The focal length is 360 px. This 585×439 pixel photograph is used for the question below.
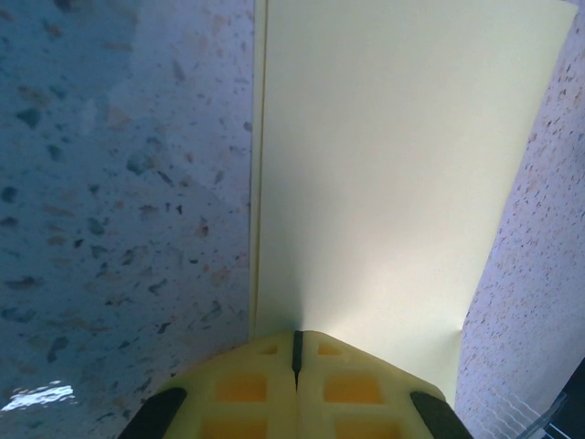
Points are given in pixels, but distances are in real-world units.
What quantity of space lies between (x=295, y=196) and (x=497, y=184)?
0.086 metres

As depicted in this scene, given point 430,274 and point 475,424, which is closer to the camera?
point 430,274

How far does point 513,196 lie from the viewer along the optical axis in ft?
0.439

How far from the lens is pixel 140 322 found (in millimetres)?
65

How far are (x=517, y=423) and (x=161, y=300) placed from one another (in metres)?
0.491

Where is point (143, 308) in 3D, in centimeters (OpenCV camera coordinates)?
(-2.7, 1.6, 6.4)

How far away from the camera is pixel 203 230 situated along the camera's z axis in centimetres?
6.4

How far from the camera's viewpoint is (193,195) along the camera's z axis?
0.060 m

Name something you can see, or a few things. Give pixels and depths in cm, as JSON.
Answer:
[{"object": "flat pale-yellow panel", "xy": [384, 165], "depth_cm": 8.4}]

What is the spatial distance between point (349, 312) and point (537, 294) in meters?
0.172

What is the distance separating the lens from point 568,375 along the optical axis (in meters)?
0.477

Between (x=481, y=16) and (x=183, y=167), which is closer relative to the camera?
(x=183, y=167)

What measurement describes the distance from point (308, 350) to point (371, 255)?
0.106 ft

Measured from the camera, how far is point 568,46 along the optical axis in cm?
10.9

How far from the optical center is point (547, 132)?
0.127 meters

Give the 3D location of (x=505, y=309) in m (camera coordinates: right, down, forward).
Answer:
(0.114, 0.049, 0.189)

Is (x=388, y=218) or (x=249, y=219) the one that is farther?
(x=388, y=218)

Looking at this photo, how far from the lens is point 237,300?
0.250 feet
